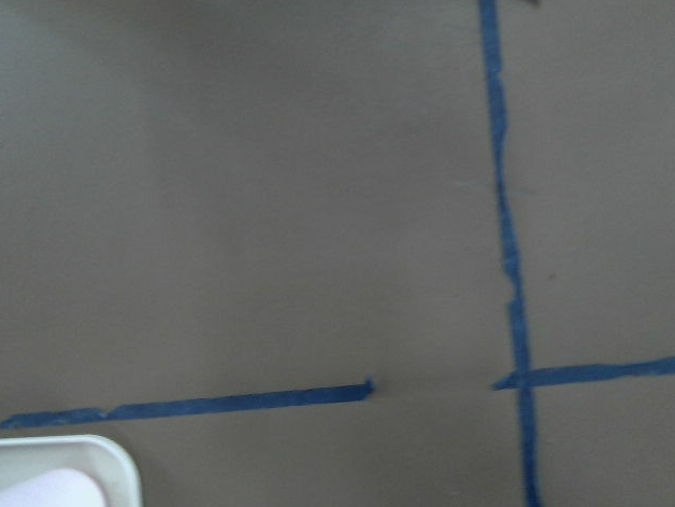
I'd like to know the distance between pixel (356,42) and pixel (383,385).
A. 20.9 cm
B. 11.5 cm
A
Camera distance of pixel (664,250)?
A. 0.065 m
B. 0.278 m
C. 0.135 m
B
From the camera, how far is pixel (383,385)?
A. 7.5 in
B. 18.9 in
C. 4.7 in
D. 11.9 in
D
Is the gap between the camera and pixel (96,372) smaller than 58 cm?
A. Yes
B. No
A
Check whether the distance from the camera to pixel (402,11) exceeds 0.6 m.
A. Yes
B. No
B
